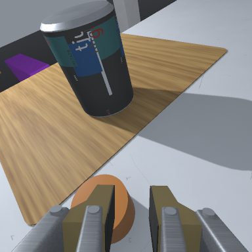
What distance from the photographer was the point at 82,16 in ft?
0.460

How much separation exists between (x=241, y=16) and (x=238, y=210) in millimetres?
408

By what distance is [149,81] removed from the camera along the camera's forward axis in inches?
9.90

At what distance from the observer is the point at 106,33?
0.152m

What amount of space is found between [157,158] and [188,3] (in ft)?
1.783

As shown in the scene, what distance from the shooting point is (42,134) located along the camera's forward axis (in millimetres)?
221

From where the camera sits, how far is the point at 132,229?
124 millimetres

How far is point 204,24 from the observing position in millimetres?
357

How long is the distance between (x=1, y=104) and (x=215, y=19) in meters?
0.466

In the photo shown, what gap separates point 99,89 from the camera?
18.2 centimetres

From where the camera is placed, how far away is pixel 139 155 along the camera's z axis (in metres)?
0.167

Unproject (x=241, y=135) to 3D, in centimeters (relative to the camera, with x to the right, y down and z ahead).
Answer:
(11.1, 0.9, 15.6)

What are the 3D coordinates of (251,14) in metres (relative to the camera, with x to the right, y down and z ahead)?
(0.263, -0.233, 0.340)

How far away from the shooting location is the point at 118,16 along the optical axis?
1.528 meters

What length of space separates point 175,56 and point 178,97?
0.359ft

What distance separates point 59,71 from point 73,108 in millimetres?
145

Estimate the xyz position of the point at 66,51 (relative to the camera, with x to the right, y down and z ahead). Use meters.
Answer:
(-0.054, -0.068, 0.154)
